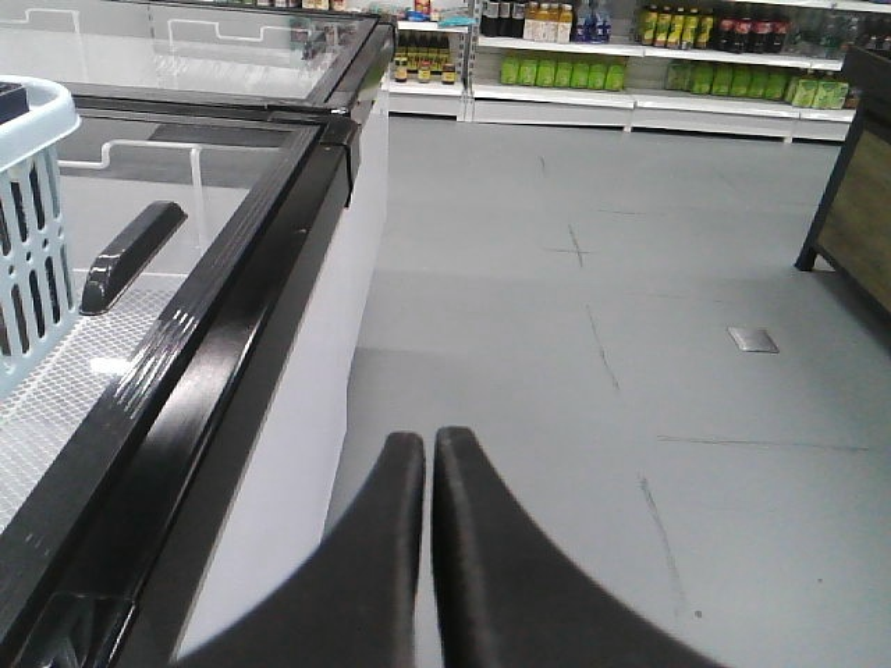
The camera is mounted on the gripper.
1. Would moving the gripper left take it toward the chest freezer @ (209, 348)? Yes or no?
Yes
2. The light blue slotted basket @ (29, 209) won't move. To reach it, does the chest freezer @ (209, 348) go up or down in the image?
Up
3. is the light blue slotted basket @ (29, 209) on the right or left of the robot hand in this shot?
Left
